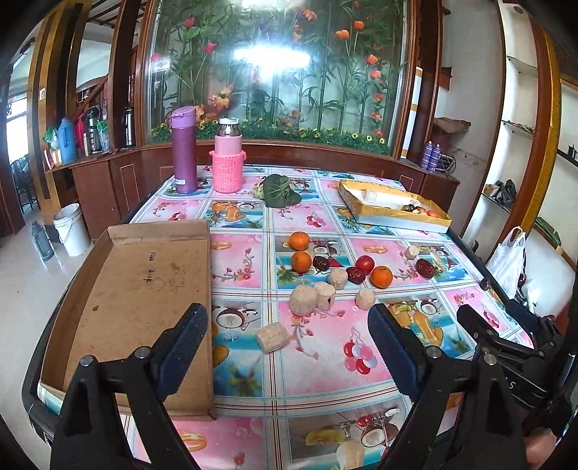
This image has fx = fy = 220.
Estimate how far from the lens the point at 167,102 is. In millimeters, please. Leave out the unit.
1089
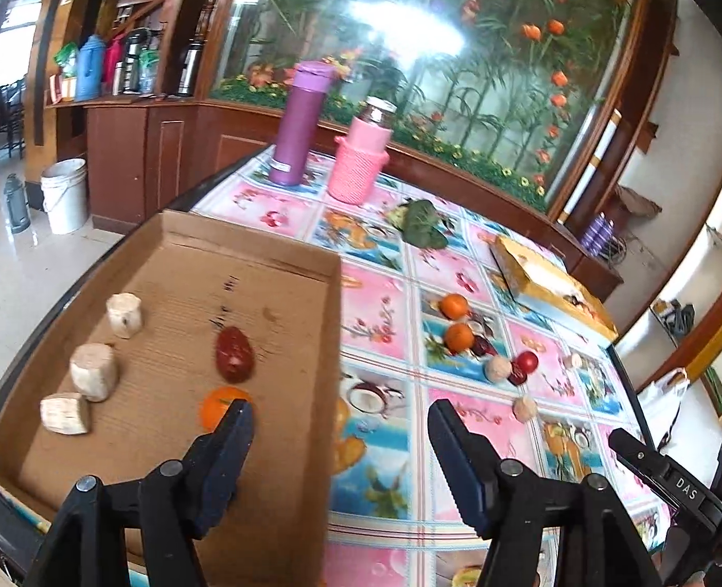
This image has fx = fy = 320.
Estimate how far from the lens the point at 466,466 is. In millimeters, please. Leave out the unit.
75
